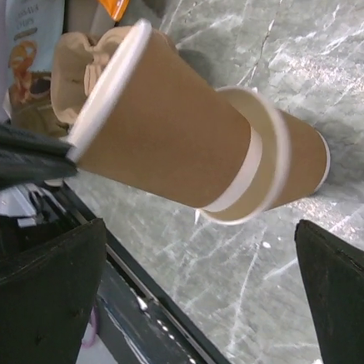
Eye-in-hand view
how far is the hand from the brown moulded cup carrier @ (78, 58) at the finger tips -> 34.2cm
